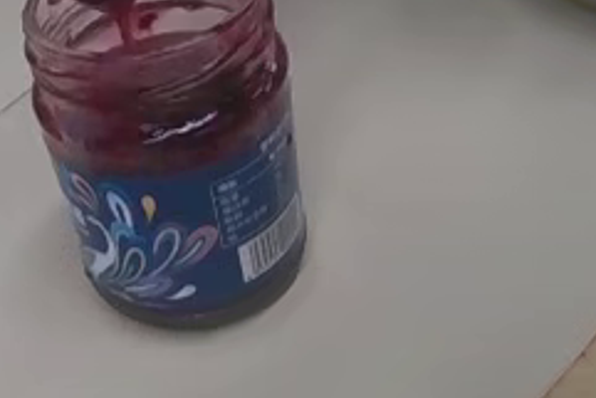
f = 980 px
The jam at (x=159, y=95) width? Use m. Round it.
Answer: Roughly 0.05 m.
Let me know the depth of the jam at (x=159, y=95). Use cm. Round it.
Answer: Roughly 19 cm.
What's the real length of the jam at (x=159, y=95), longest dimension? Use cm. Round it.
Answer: Roughly 8 cm.
